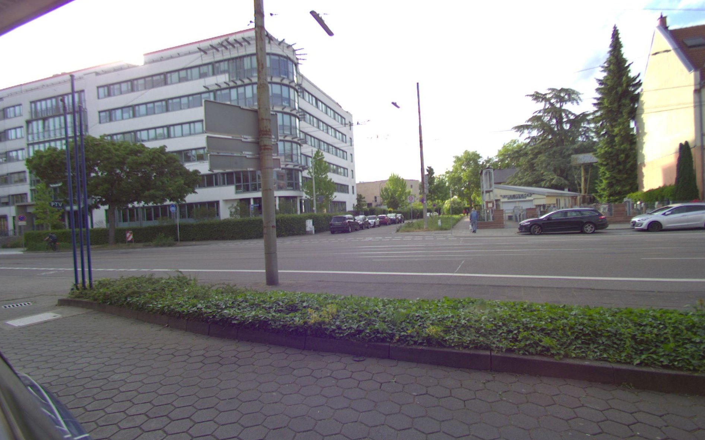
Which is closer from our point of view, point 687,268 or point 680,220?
point 687,268

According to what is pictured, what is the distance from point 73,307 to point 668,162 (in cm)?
4031

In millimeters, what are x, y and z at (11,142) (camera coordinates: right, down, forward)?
(-49158, -10790, 52723)

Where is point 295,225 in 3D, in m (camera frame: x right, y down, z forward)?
(-5.06, 0.45, 33.18)

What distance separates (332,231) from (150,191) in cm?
1584

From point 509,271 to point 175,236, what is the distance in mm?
31974

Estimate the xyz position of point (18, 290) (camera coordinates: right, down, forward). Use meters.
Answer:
(-10.26, 2.10, 11.23)

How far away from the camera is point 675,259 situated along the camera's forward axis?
1054 centimetres

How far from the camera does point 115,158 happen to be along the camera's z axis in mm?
29753

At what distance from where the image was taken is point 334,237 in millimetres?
30970

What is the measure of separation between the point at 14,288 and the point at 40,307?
5799mm

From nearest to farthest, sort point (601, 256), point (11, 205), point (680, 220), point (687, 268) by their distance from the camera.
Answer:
point (687, 268), point (601, 256), point (680, 220), point (11, 205)

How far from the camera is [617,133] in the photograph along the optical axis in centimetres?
3897

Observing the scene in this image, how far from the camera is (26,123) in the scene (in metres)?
50.8

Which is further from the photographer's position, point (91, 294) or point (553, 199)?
point (553, 199)

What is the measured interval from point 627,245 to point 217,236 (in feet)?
95.9

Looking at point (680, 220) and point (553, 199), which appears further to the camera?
point (553, 199)

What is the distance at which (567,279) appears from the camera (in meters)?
8.92

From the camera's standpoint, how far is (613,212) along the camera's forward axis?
2754 cm

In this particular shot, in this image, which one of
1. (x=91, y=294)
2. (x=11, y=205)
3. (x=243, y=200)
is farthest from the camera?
(x=11, y=205)

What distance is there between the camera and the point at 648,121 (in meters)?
34.8

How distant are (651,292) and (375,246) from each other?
14.4 m

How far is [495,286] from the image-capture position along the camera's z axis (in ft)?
26.5
